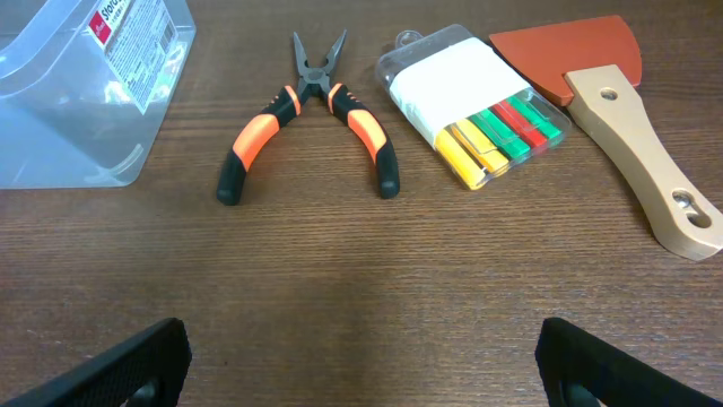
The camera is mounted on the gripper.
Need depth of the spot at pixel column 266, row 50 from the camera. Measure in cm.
29.6
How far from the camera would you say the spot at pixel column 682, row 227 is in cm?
18.2
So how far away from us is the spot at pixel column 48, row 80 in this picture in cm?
16.0
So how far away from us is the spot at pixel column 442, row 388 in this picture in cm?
16.7
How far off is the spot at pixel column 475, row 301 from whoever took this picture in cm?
18.7
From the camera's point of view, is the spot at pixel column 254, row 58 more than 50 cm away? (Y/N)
N
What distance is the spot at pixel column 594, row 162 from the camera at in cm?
22.6
